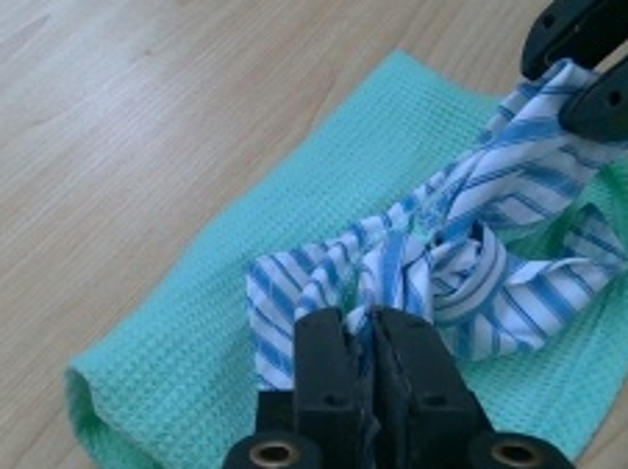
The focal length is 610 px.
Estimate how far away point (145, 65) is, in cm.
25.5
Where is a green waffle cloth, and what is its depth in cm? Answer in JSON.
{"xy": [162, 395], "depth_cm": 14.9}
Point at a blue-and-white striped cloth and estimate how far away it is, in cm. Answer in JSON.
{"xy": [418, 262], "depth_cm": 12.6}
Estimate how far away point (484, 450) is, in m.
0.07
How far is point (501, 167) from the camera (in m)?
0.14
